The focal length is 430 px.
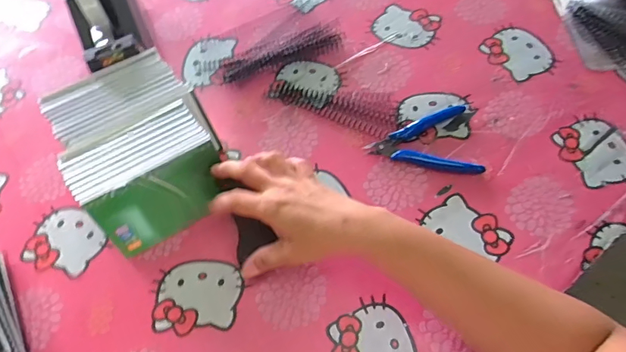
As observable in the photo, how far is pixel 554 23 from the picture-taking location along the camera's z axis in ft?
1.810

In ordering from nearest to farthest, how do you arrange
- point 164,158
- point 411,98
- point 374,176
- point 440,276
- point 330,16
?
point 440,276, point 164,158, point 374,176, point 411,98, point 330,16

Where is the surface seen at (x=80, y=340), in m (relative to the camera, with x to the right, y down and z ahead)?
(-0.220, 0.155, 0.409)

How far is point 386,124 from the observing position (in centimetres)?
48.3

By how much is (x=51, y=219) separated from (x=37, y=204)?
2.8cm

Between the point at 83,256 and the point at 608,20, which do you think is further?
the point at 608,20

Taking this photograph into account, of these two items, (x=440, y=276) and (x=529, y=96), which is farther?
(x=529, y=96)

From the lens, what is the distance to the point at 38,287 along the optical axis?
1.421 ft

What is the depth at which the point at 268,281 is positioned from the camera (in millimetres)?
421

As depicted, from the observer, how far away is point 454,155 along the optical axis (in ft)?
1.555

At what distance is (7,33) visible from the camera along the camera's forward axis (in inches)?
24.01

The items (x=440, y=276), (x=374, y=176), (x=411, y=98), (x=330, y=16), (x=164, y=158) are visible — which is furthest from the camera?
(x=330, y=16)

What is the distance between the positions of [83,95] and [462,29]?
0.456 meters

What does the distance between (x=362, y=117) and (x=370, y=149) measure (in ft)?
0.131

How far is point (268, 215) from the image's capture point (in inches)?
14.30

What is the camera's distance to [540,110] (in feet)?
1.605

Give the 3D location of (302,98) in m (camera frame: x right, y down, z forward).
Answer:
(-0.013, -0.093, 0.518)

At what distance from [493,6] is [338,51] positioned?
0.715 ft

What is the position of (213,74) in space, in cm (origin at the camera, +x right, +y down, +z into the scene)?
(-12.6, -12.8, 54.8)

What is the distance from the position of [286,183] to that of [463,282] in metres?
0.166

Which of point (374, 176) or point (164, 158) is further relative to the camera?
point (374, 176)

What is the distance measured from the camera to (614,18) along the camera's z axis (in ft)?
1.710

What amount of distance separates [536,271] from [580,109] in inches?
8.28
